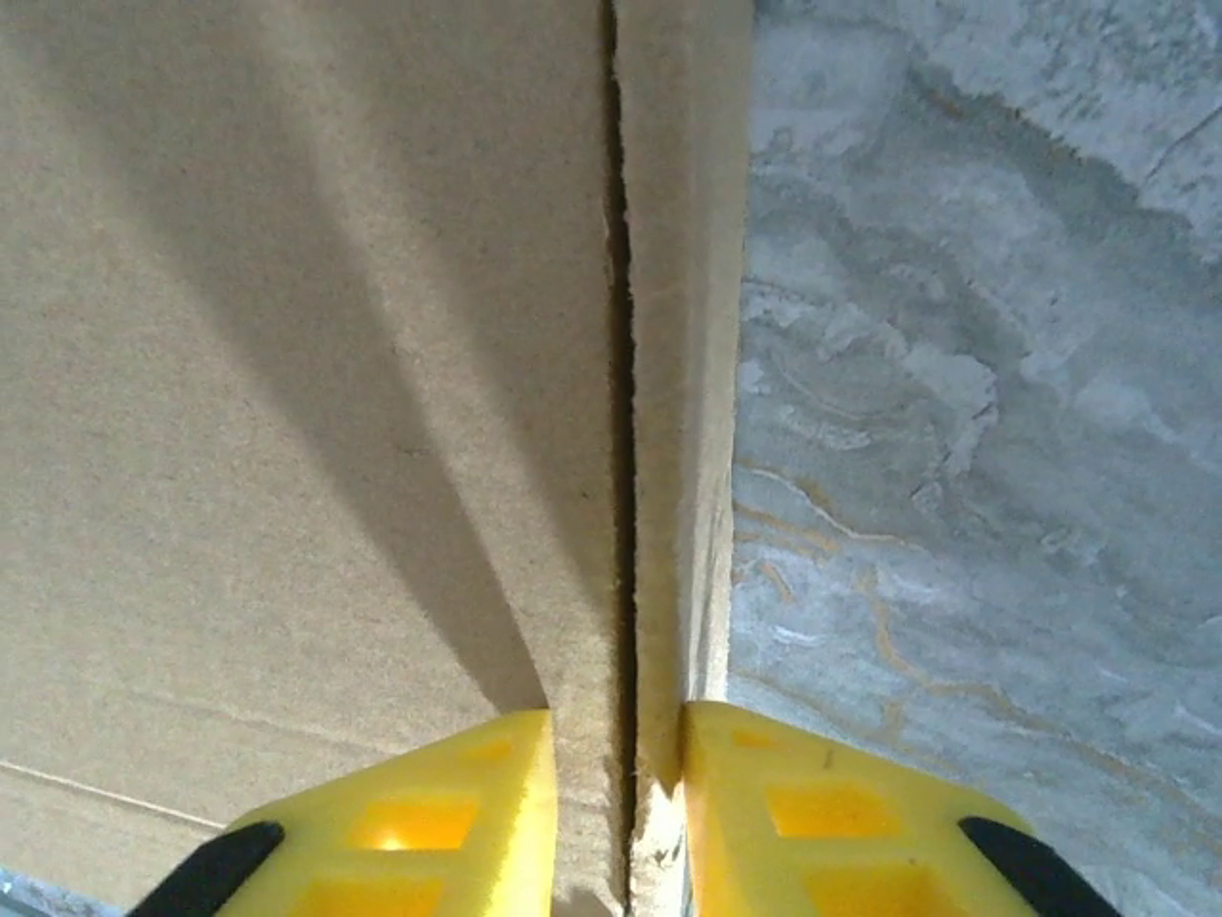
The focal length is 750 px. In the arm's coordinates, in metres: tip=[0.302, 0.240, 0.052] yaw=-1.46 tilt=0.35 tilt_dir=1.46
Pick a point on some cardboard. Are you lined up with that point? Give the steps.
Cardboard: at (690, 639)
Going straight down, the gripper lands at: (634, 716)
Offset right in the picture: about 0.006 m
Offset up in the picture: about 0.010 m
Picture right, in the arm's axes = (cos(yaw), sin(yaw)) = (cos(-1.46), sin(-1.46)) = (0.111, -0.994)
Picture up, in the arm's axes = (-sin(yaw), cos(yaw)) = (0.994, 0.111)
Move = offset right * picture right + offset up * picture up = 0.006 * (0.111, -0.994) + 0.010 * (0.994, 0.111) = (0.011, -0.005) m
Goal = tip + move = (0.302, 0.240) + (0.011, -0.005) = (0.313, 0.235) m
Length of the move = sqrt(0.011^2 + (-0.005)^2) = 0.012 m
Lined up (within 0.02 m)? 0.012 < 0.02, so yes
